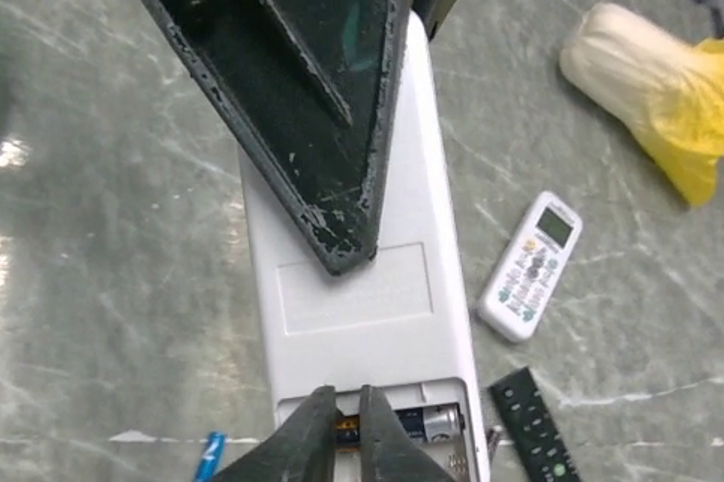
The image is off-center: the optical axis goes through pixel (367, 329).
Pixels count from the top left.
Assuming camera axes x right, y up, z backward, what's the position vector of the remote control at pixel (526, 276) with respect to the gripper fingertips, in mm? (131, 60, -312)
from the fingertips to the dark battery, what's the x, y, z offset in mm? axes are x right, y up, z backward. (23, -5, 1)
